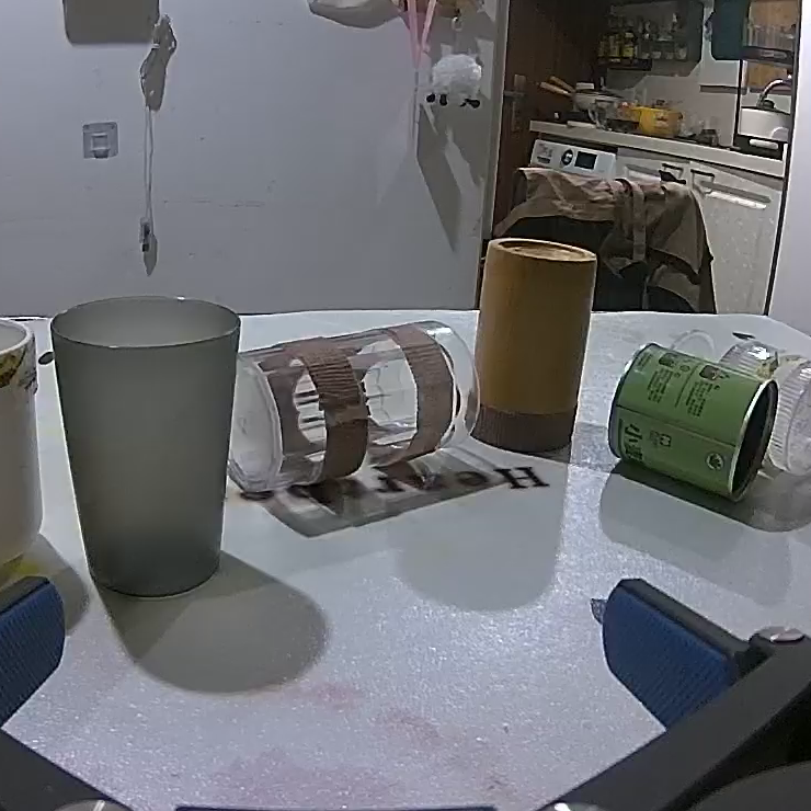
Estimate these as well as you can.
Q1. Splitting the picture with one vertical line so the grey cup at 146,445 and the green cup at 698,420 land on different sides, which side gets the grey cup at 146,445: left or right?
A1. Left

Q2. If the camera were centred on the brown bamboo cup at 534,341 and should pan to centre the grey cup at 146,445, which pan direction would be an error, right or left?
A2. Right

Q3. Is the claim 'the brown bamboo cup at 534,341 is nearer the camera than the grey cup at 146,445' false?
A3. Yes

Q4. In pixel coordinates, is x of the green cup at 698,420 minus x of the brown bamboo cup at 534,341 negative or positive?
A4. Positive

